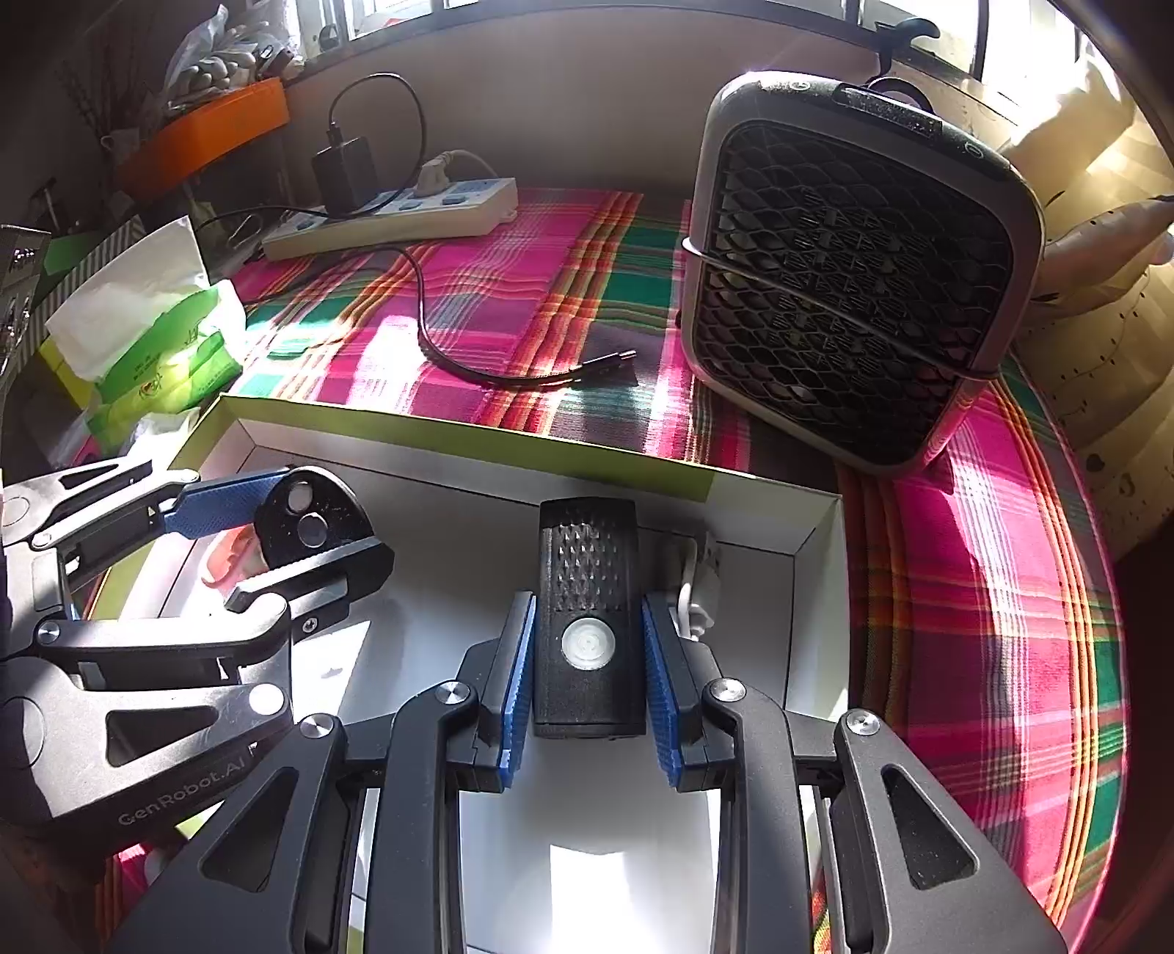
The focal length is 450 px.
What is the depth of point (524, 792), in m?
0.10
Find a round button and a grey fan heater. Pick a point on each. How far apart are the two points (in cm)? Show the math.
Round button: pixel (588, 641), depth ≈ 10.4 cm
Grey fan heater: pixel (862, 246), depth ≈ 9.6 cm
Offset across the image ≈ 13.1 cm
Depth offset = 10.4 - 9.6 = 0.8 cm
Total distance = √(offset across the image² + depth offset²) = √(13.1² + 0.8²) = 13.1 cm
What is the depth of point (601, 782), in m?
0.10
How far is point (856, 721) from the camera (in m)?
0.06
